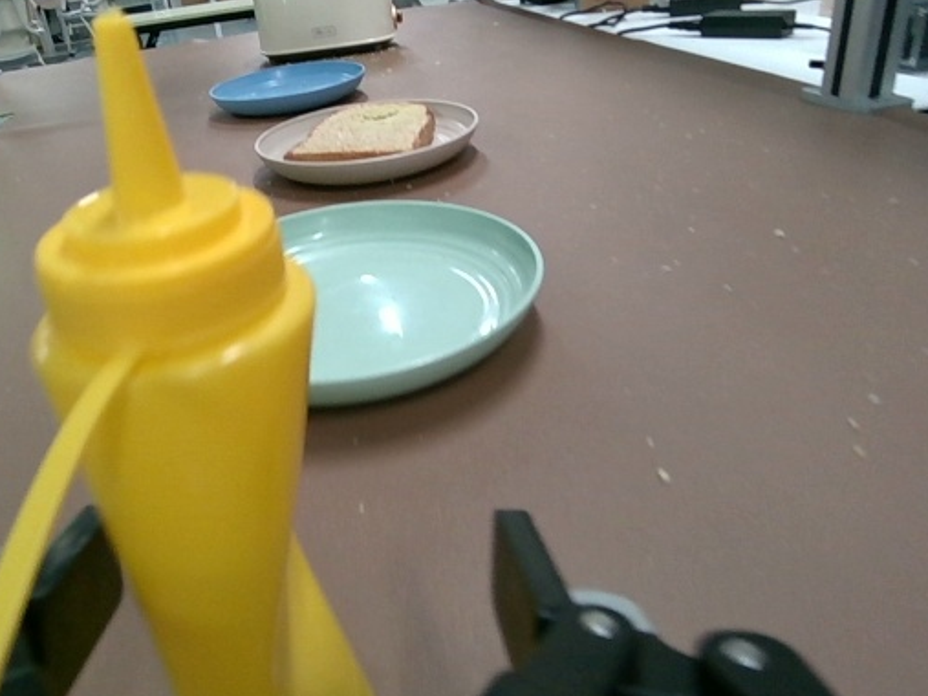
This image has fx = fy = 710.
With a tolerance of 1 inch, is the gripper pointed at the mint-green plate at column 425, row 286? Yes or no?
no
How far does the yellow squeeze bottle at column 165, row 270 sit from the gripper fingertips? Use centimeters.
9 centimeters
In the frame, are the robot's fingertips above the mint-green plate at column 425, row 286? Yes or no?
no
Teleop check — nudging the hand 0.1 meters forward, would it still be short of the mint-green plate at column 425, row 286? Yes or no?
yes
